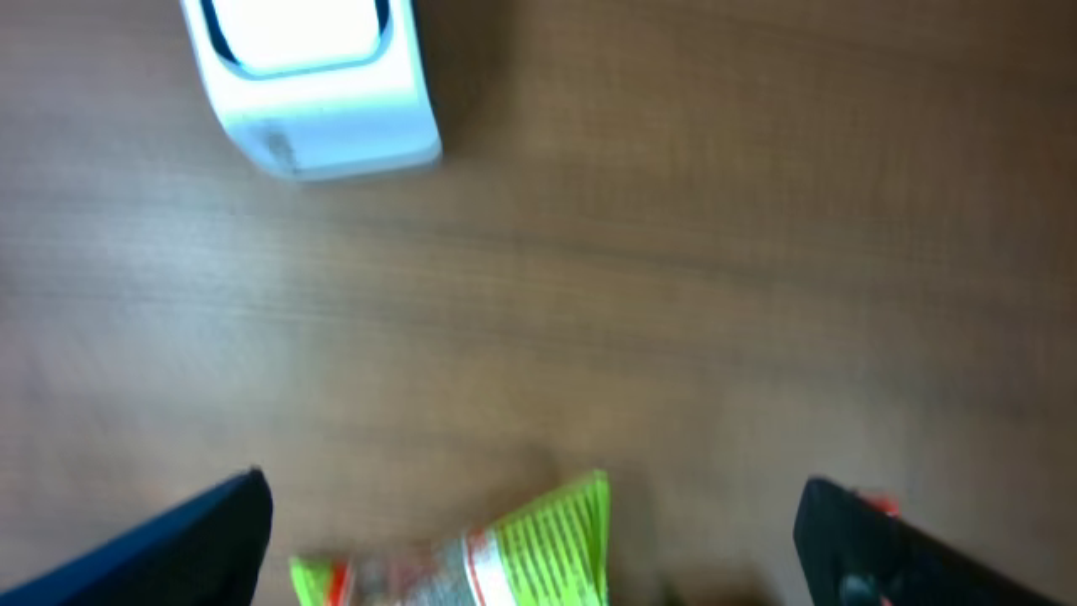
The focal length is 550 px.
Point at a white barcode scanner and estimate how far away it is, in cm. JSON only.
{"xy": [308, 61], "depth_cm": 21.5}
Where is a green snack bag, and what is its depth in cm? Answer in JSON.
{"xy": [529, 561], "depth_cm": 22.5}
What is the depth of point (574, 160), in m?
0.278
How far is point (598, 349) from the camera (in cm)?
27.2
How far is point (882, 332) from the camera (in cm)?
27.3
